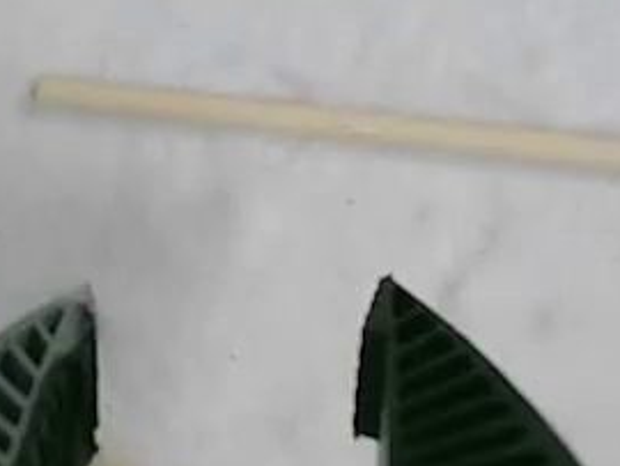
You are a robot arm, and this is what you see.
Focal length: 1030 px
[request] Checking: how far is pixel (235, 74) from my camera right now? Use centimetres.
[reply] ~19.5 cm
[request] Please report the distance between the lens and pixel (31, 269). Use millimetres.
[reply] ~185 mm
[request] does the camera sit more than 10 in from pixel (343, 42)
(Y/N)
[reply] N
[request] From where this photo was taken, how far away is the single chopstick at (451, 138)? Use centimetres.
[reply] ~19.3 cm
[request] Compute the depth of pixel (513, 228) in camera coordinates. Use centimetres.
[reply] ~19.0 cm
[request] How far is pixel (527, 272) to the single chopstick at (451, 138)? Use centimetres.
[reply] ~2.7 cm
